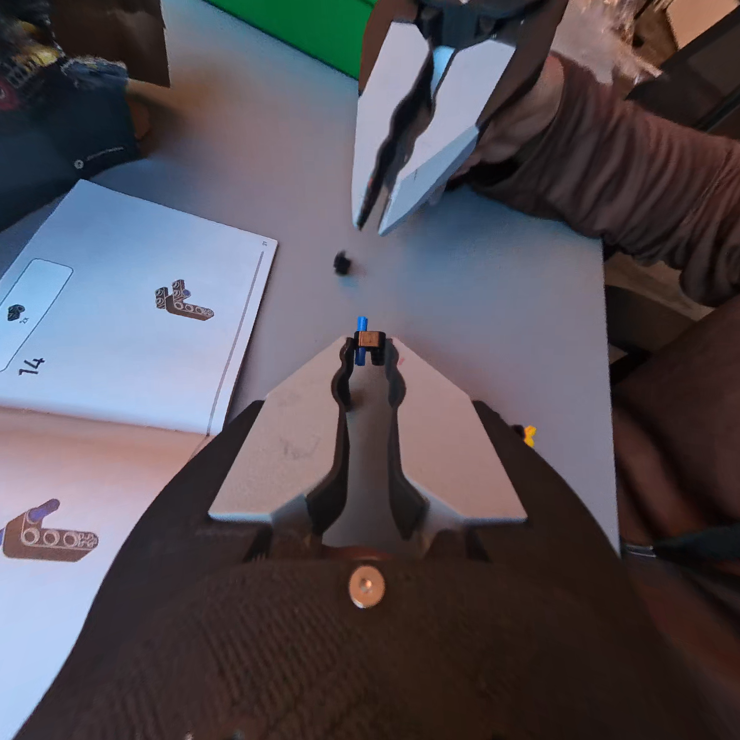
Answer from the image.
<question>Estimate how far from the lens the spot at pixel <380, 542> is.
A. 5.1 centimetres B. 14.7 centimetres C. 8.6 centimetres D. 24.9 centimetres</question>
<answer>B</answer>
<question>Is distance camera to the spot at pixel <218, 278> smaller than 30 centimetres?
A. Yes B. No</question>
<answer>A</answer>
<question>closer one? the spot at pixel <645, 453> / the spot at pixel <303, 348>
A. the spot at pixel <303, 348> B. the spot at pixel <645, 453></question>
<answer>A</answer>
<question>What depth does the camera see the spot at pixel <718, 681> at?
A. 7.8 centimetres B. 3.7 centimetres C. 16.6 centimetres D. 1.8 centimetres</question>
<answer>C</answer>
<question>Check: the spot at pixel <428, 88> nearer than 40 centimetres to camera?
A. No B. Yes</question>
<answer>B</answer>
